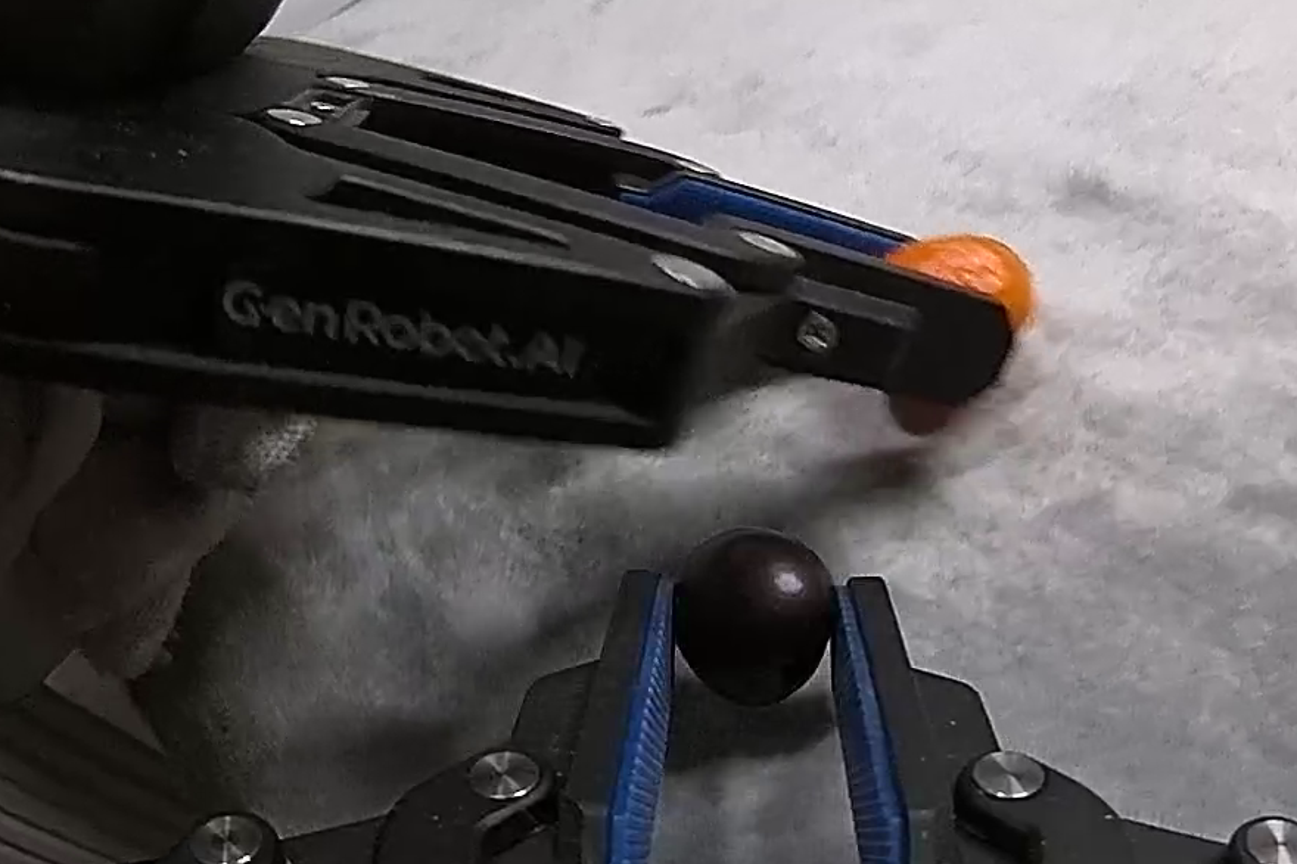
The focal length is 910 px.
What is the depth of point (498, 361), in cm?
7.8
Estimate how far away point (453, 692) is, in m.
0.144
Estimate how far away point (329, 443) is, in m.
0.191
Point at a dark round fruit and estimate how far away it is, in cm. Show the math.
Pixel: (755, 596)
Edge pixels: (754, 530), (754, 705)
Span in pixels = 705 - 530 = 175 px
True span ≈ 2.4 cm
Distance = focal length · true span / span in pixels = 910 · 2.4 / 175 = 12.5 cm
